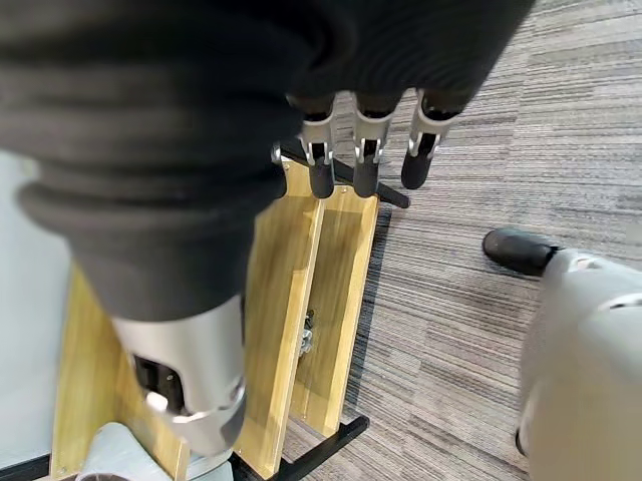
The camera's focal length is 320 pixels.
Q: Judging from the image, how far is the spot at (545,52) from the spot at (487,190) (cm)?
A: 26
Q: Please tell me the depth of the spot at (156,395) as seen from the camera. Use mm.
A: 61
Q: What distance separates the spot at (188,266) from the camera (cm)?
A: 5
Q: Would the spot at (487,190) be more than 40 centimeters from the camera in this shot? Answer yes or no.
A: Yes.
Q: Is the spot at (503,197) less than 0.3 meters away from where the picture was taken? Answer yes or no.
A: No.
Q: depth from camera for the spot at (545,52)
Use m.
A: 0.55
